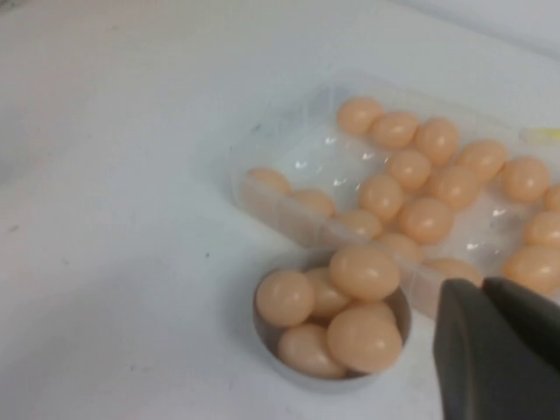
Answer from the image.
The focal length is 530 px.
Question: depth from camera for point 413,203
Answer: roughly 48.1 centimetres

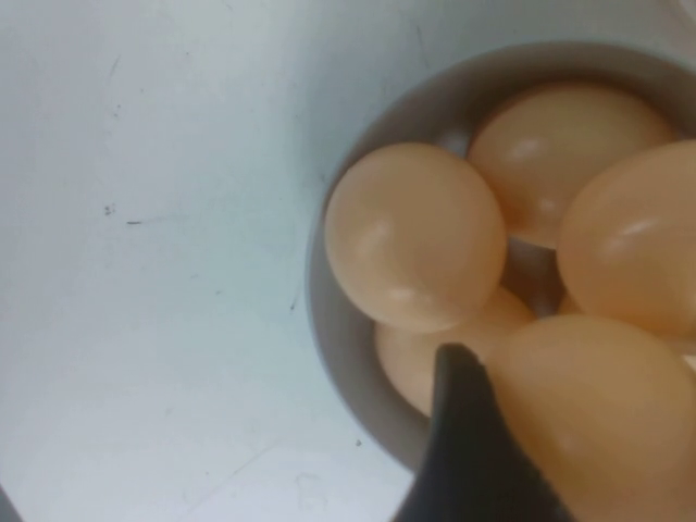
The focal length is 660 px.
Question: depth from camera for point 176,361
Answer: roughly 25.5 centimetres

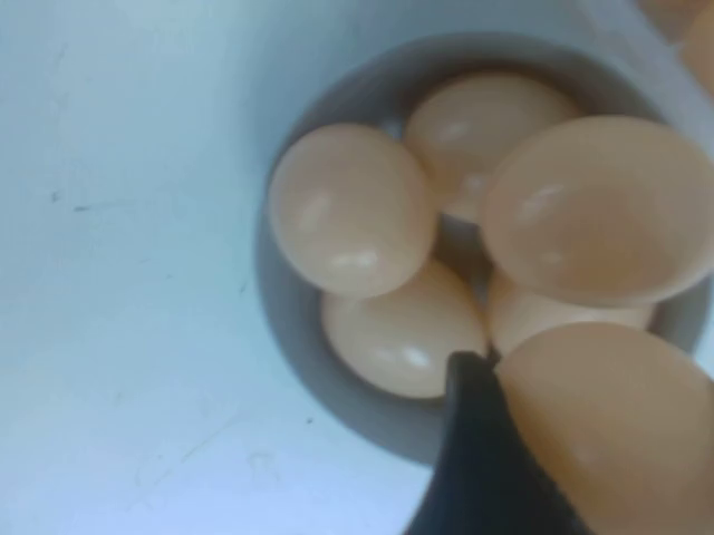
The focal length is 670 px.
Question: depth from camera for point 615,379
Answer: roughly 10.9 centimetres

